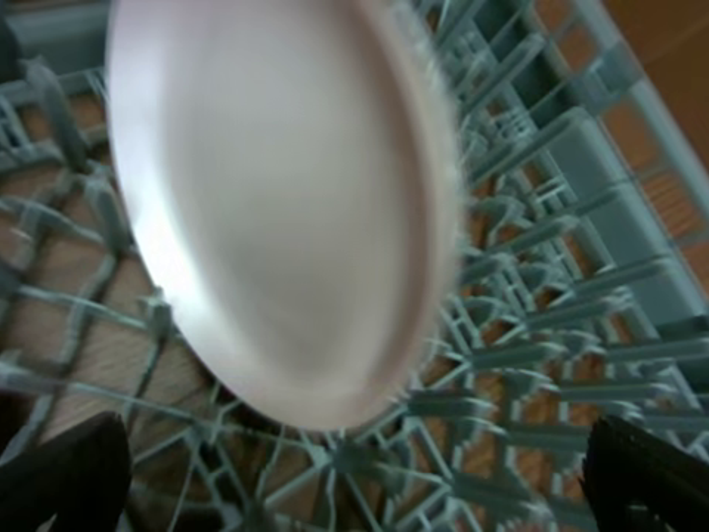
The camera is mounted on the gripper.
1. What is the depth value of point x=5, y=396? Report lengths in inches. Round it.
9 in.
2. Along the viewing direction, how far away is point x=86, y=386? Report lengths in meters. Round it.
0.24 m.
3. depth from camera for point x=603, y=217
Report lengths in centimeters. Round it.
33 cm.
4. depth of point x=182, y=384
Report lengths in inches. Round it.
10 in.
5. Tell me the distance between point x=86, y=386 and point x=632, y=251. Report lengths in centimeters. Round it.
34 cm.
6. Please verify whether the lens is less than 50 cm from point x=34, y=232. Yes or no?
Yes.
